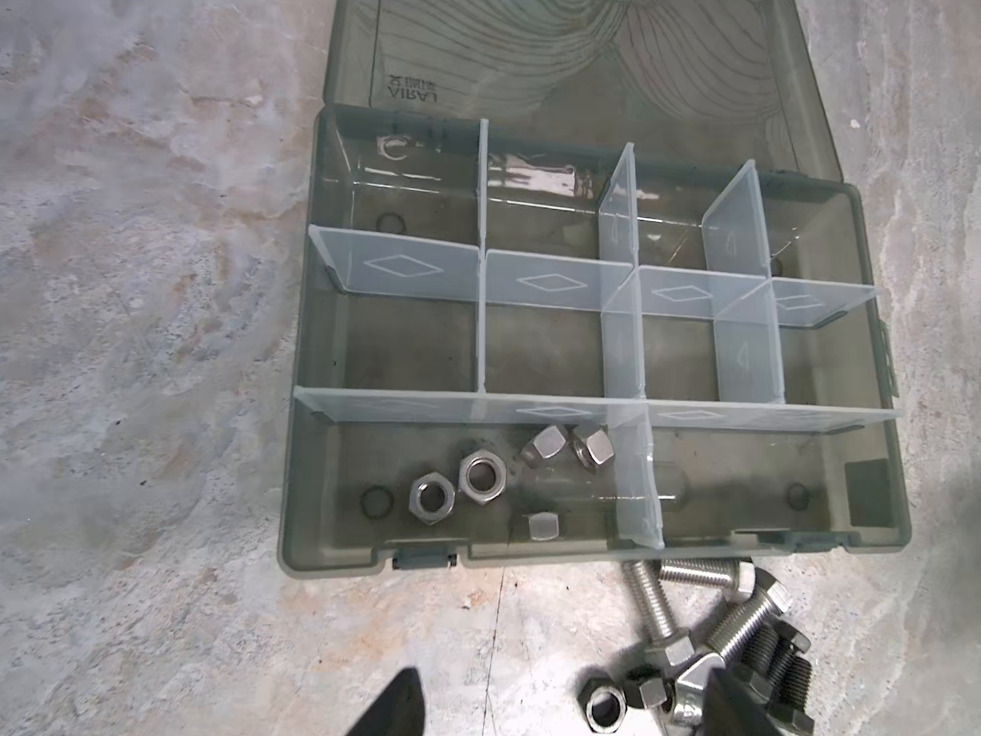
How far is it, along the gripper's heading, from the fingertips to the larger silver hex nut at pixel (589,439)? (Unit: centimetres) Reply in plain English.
The larger silver hex nut at pixel (589,439): 14.6 cm.
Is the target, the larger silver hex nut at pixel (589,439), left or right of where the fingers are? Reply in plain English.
right
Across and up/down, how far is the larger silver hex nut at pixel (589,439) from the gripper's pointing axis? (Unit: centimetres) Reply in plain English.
In the gripper's own frame, pointing the fingers straight at the larger silver hex nut at pixel (589,439) calls for a shift of 1.6 cm right and 2.8 cm down.
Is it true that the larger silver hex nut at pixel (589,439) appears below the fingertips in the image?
No.
